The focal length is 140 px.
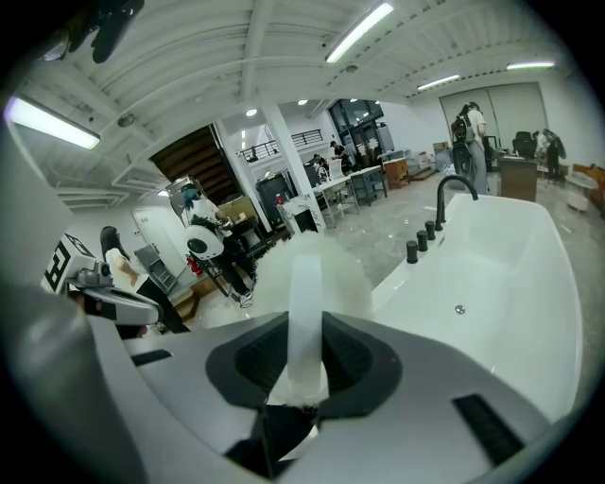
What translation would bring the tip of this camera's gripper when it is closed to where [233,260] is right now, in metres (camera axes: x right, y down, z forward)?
(-0.890, 0.143, 1.543)

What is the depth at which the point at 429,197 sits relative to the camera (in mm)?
2184

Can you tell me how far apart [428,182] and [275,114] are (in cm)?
387.6

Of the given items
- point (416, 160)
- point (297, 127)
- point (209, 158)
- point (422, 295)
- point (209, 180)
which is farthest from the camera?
point (297, 127)

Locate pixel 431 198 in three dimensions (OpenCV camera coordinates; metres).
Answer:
(2.374, -0.879, 2.113)

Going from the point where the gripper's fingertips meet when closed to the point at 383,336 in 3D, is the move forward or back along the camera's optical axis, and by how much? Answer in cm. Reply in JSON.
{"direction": "back", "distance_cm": 4.4}

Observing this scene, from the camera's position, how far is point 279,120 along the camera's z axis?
2028mm

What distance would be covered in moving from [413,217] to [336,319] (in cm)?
239.4

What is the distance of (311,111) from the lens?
5.946 meters

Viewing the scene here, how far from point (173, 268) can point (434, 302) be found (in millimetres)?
4918

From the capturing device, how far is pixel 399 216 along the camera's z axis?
202.2 centimetres

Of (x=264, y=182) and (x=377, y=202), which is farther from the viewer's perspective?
(x=377, y=202)

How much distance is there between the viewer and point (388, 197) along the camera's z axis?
3001 millimetres

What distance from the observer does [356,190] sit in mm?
3001

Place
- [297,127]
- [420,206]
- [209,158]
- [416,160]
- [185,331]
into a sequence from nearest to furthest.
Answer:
[185,331]
[420,206]
[209,158]
[416,160]
[297,127]

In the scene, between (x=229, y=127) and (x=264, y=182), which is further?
(x=229, y=127)

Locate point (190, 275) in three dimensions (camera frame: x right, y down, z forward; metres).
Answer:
(-2.774, 0.747, 2.863)

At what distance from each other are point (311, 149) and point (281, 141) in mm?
5850

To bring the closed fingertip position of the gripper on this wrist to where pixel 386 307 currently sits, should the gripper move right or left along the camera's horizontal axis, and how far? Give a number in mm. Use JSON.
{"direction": "right", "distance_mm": 266}

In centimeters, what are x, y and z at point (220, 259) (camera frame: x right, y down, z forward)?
(-99.9, 17.6, 153.4)

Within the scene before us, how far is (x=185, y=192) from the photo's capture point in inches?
45.94

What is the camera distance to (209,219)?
130.4 centimetres

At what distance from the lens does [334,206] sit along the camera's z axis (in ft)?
9.624

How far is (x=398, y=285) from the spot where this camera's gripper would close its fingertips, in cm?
49.1

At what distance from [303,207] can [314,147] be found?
22.046 ft

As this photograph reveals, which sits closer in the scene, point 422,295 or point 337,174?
point 422,295

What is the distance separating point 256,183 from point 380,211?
242.6 centimetres
